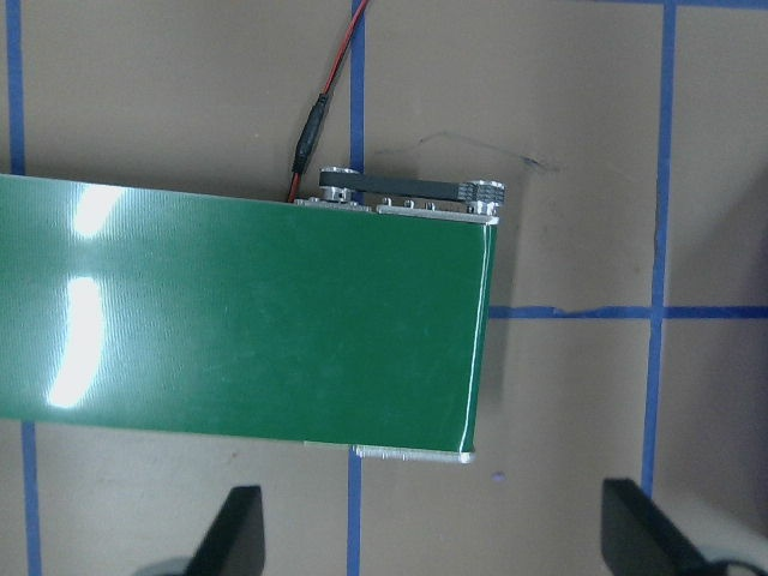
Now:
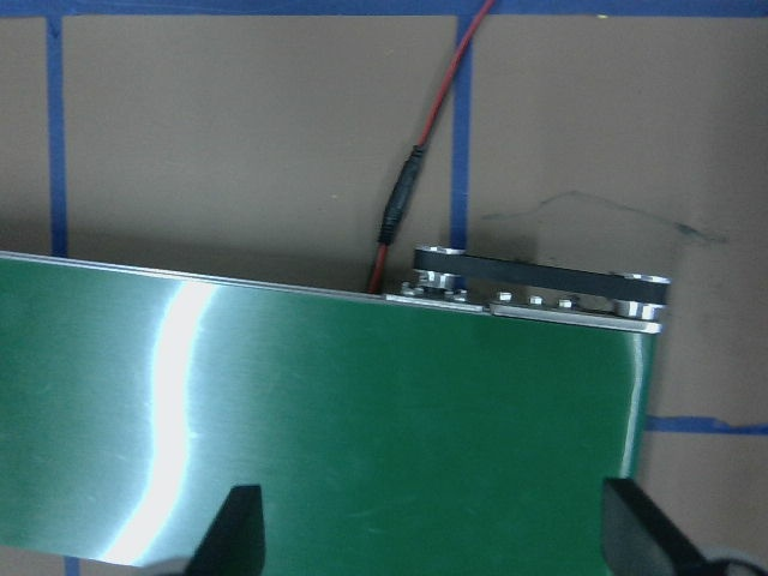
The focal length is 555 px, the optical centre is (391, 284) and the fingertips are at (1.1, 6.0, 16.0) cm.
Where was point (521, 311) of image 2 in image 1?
[398, 209]
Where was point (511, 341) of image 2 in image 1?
[392, 233]
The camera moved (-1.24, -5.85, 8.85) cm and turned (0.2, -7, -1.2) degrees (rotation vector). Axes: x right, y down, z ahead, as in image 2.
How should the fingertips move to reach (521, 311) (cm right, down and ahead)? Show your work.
Match in image 1: (398, 209)
Lens distortion: small
With the camera's turn undone = (398, 209) rotated by (-0.2, 7, 1.2) degrees = (468, 211)
Disparity in y = 211 - 311 = -100 px
Pixels from centre = 211 - 284 = -73 px
Depth = (focal length * move down - pixels from centre * move ahead) / disparity = (555 * (-5.85) - (-73) * 8.85) / (-100) = (-3246.75 - (-646.05)) / (-100) = -2600.7 / (-100) = 26.0 cm
Right of the camera = (x - centre x) * depth / focal length = (521 - 391) * 26.0 / 555 = 6.1 cm
Down from the camera = (y - centre y) * depth / focal length = (311 - 284) * 26.0 / 555 = 1.3 cm
From the fingertips = (right, down, depth) - fingertips = (6.1, 1.3, 26.0) - (1.1, 6.0, 16.0) = (5.0, -4.7, 10.0) cm
Is that point where the fingertips would close? no
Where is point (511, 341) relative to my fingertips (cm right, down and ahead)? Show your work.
Match in image 1: (392, 233)
Lens distortion: small
With the camera's turn undone = (392, 233) rotated by (-0.2, 7, 1.2) degrees = (461, 235)
Disparity in y = 235 - 341 = -106 px
Pixels from centre = 235 - 284 = -49 px
Depth = (focal length * move down - pixels from centre * move ahead) / disparity = (555 * (-5.85) - (-49) * 8.85) / (-106) = (-3246.75 - (-433.65)) / (-106) = -2813.1 / (-106) = 26.5 cm
Right of the camera = (x - centre x) * depth / focal length = (511 - 391) * 26.5 / 555 = 5.7 cm
Down from the camera = (y - centre y) * depth / focal length = (341 - 284) * 26.5 / 555 = 2.7 cm
From the fingertips = (right, down, depth) - fingertips = (5.7, 2.7, 26.5) - (1.1, 6.0, 16.0) = (4.6, -3.3, 10.5) cm
Is that point where the fingertips would close? no
